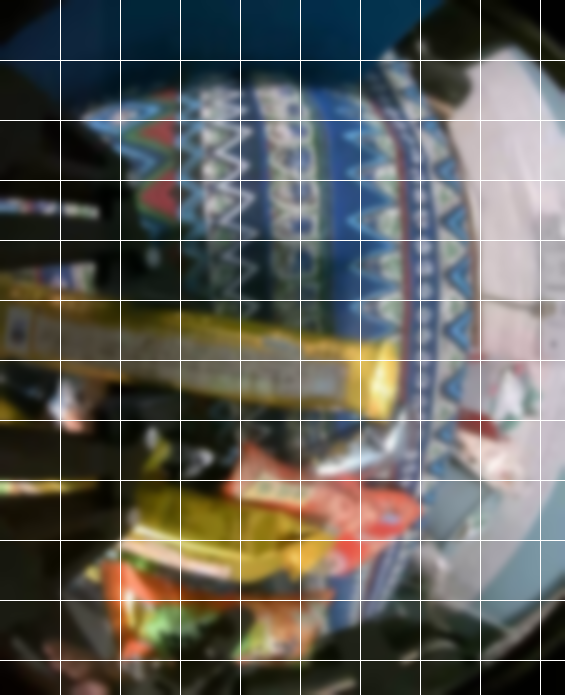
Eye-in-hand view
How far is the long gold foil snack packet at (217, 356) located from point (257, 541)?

8.3 centimeters.

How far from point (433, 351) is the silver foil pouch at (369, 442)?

7.1 centimeters.

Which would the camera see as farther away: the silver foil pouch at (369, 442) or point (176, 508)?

The silver foil pouch at (369, 442).

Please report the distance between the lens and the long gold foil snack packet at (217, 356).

9.3 centimeters.

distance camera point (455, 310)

14.0 centimeters.

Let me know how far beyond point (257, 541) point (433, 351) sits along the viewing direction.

5.3 centimeters.

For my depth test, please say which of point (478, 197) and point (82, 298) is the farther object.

Point (478, 197).

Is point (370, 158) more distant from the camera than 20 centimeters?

No.

